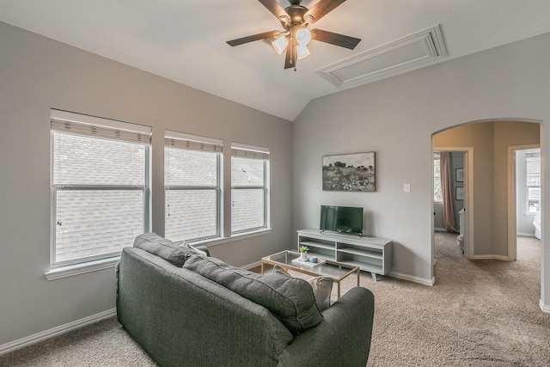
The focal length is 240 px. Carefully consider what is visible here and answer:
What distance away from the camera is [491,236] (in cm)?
437

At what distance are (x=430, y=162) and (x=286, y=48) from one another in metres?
2.45

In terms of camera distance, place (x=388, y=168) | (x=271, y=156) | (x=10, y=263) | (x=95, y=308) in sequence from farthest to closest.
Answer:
(x=271, y=156), (x=388, y=168), (x=95, y=308), (x=10, y=263)

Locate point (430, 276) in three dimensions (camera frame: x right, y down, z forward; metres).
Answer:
(2.11, 1.26, 3.31)

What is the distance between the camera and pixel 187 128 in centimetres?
322

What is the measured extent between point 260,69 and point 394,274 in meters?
3.54

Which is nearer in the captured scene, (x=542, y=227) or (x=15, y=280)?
(x=15, y=280)

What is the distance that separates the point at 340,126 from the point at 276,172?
1.38 metres

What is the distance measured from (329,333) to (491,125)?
5.05 meters

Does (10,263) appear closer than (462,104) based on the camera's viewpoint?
Yes

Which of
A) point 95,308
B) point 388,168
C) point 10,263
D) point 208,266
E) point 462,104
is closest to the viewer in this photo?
point 208,266

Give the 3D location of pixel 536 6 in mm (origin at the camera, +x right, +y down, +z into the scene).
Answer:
(2382, -1612, 2223)

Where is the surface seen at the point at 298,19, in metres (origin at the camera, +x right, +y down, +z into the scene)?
(0.19, -1.35, 2.00)

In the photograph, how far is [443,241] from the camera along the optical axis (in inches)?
231

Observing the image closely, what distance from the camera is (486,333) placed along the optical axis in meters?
2.24

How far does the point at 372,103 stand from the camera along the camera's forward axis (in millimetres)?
3809

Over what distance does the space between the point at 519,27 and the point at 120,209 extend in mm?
4651

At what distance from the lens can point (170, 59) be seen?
282 centimetres

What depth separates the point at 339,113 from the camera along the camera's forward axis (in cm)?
417

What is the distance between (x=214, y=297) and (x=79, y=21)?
8.71 feet

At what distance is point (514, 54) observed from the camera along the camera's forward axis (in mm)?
2789

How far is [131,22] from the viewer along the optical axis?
7.68 ft

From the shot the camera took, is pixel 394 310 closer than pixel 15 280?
No
